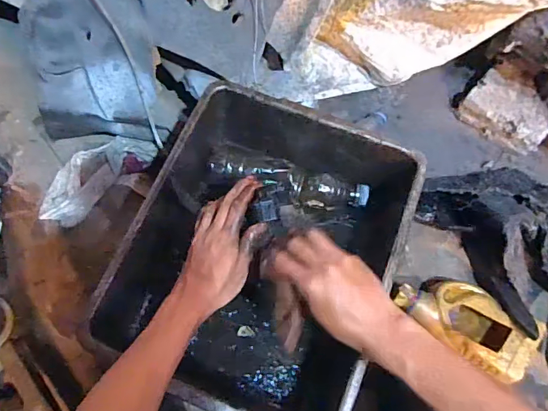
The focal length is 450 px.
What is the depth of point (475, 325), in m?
0.737
